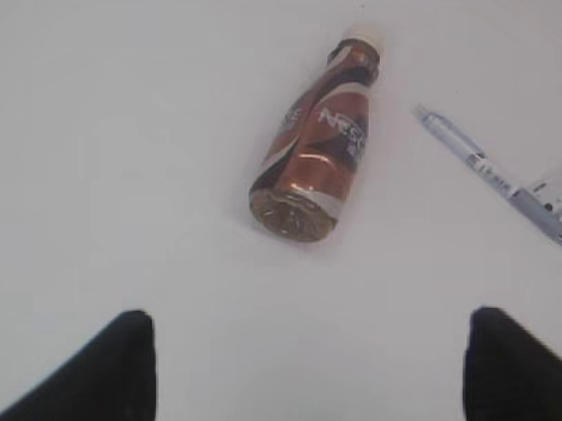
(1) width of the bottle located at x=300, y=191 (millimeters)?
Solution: 55 mm
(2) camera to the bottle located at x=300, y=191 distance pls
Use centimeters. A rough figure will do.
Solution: 40 cm
